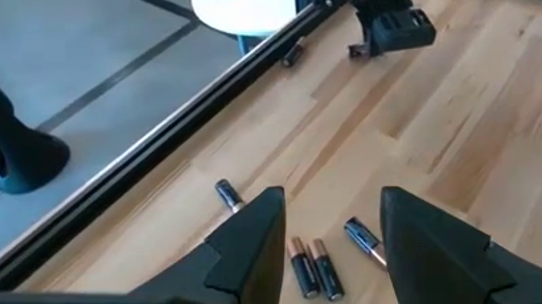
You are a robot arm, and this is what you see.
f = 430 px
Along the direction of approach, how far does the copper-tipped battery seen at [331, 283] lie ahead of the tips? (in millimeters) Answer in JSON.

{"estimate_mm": 169}

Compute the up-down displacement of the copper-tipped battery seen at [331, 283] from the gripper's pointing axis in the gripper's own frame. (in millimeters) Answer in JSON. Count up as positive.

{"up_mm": -162}

